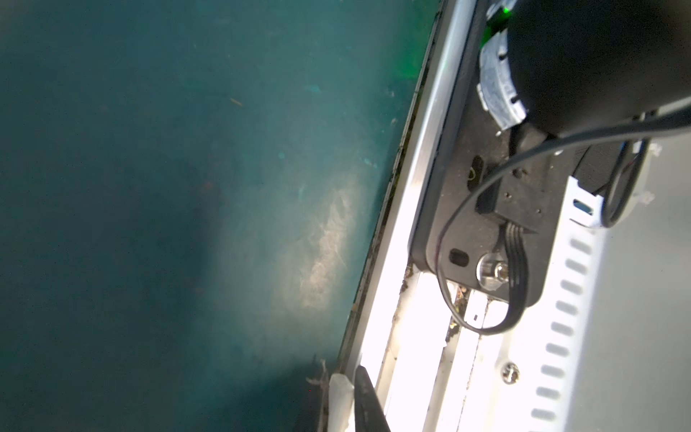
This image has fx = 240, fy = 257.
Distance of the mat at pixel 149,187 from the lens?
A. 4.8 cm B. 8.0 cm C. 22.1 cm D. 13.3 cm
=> B. 8.0 cm
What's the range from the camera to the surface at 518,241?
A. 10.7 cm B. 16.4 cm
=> A. 10.7 cm
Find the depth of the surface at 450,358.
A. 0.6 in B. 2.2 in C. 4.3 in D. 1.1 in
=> C. 4.3 in
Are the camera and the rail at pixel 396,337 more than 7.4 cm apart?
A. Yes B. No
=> A. Yes
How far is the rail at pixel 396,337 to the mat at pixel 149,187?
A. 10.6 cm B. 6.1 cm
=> A. 10.6 cm
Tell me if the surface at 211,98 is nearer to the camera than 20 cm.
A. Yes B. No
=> A. Yes
